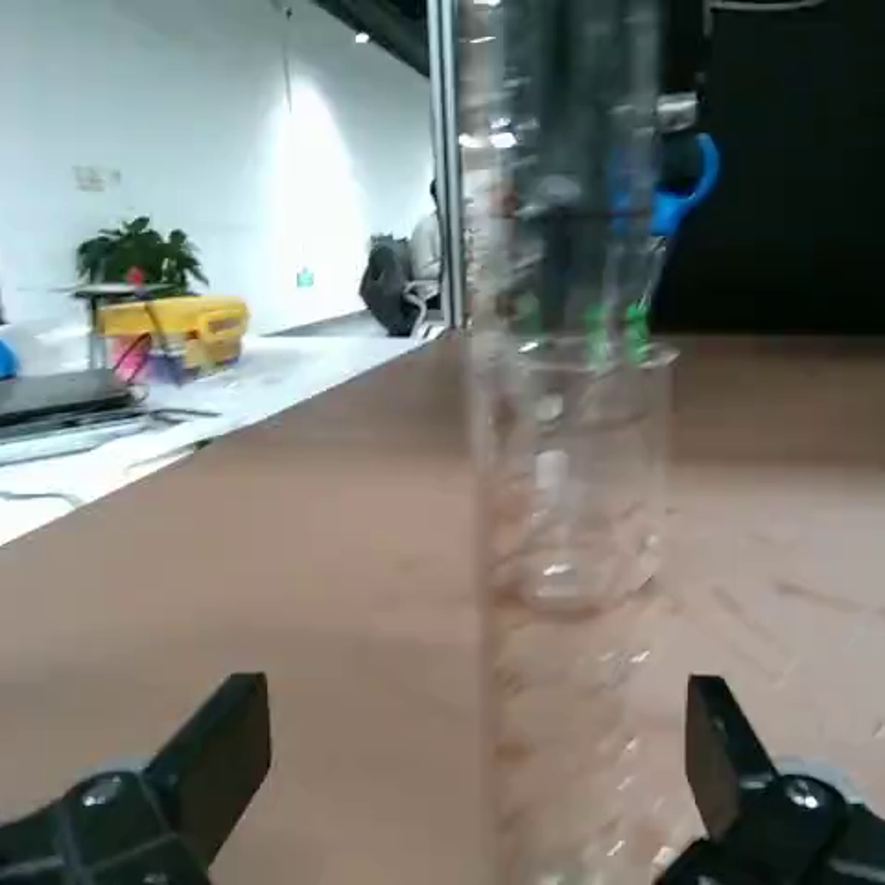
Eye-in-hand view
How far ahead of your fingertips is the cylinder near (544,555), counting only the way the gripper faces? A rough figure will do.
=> 24 cm.
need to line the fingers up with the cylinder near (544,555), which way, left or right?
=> Right.
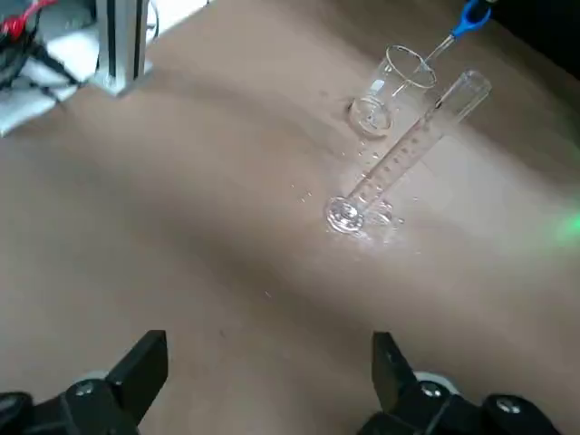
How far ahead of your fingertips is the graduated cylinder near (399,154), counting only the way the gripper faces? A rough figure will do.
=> 27 cm.
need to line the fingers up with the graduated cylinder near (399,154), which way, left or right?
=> Right.
